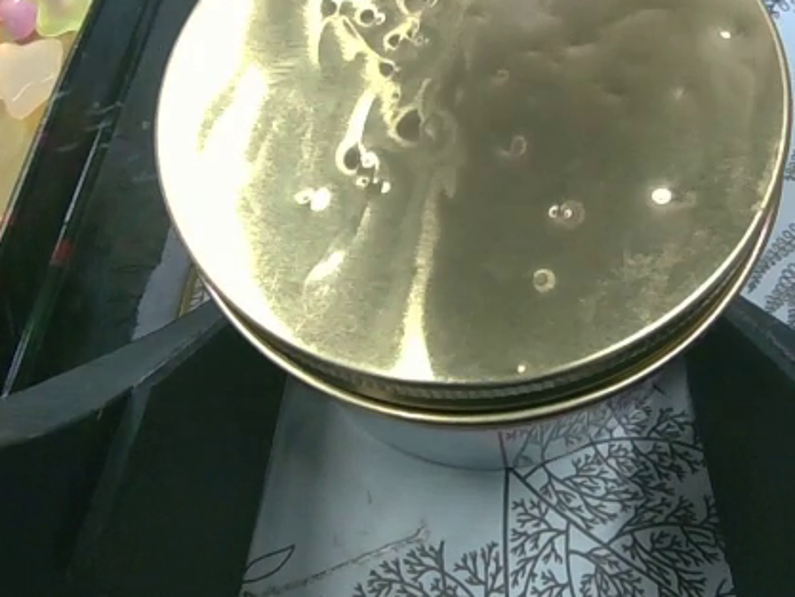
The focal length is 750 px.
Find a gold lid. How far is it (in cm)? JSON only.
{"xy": [473, 111], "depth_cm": 9.4}
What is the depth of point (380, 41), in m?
0.10
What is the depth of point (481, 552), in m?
0.13
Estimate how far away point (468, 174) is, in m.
0.09
